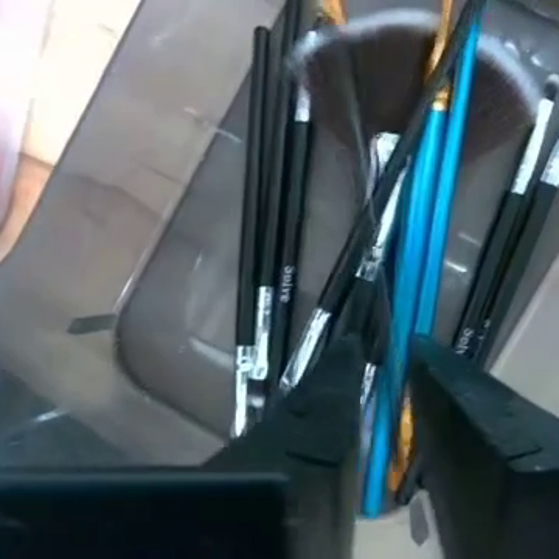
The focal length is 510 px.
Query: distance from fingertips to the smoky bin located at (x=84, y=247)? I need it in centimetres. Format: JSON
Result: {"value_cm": 13}
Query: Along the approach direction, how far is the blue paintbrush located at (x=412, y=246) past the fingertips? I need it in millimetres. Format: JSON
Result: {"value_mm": 49}
